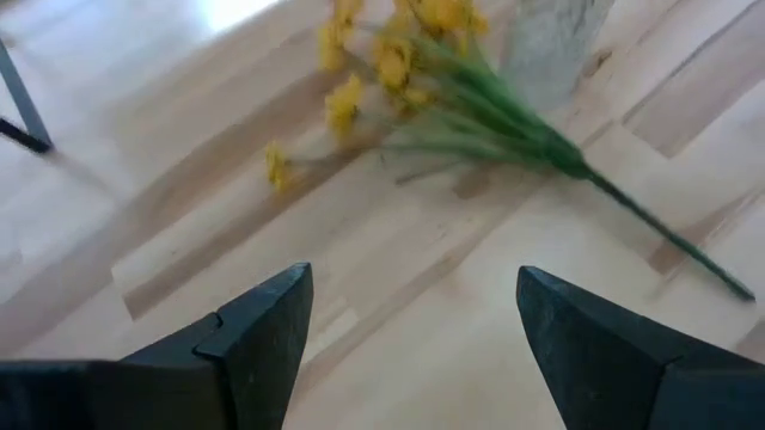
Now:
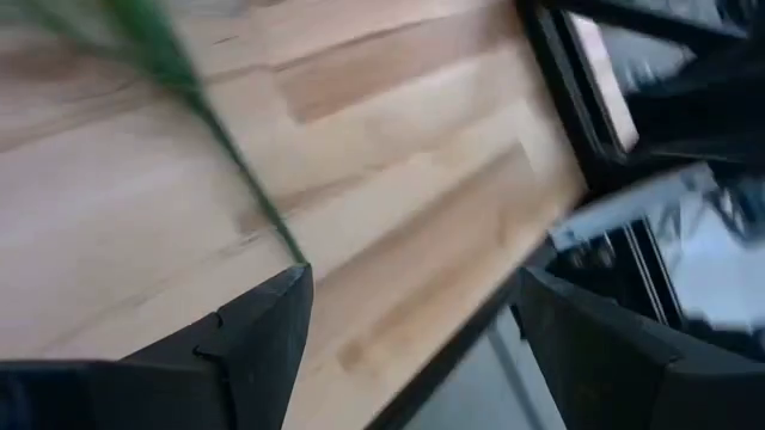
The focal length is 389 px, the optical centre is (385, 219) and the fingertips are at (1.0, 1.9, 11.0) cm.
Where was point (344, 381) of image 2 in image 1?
out of view
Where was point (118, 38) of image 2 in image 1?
[501, 146]
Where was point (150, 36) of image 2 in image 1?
[529, 133]
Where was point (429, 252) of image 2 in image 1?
out of view
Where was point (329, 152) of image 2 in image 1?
[713, 172]
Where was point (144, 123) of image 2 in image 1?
[545, 200]
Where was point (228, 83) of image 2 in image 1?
[593, 145]
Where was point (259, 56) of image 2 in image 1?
[606, 115]
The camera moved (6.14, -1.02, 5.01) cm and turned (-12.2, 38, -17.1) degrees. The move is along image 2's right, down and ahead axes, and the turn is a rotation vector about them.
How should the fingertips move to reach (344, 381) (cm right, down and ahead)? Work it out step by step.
Same point in image 1: out of view, so can't triangulate
Estimated depth ≈ 23.1 cm
Right of the camera = (x − centre x) × depth / focal length = (344 − 385) × 23.1 / 389 = -2.4 cm
Down from the camera = (y − centre y) × depth / focal length = (381 − 219) × 23.1 / 389 = 9.6 cm
From the fingertips = (right, down, depth) − fingertips = (-2.4, 9.6, 23.1) − (1.0, 1.9, 11.0) = (-3.4, 7.7, 12.1) cm
If I closed now, would that point be between the fingertips? no
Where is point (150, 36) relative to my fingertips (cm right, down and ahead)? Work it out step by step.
Same point in image 1: (529, 133)
Lens distortion: small
With the camera's turn undone = (529, 133) rotated by (12.2, -38, 17.1) degrees = (298, 53)
Shift in x = 298 − 150 = 148 px
Pixels from centre = 298 − 385 = -87 px
Depth = (focal length × move right − pixels from centre × move ahead) / shift = (389 × 6.14 − (-87) × 5.01) / 148 = (2388.46 − (-435.87)) / 148 = 2824.33 / 148 = 19.1 cm
Right of the camera ≈ -11.7 cm
Down from the camera ≈ -9.1 cm
From the fingertips = (right, down, depth) − fingertips = (-11.7, -9.1, 19.1) − (1.0, 1.9, 11.0) = (-12.7, -11.0, 8.1) cm
If I closed now, would that point be between the fingertips? no
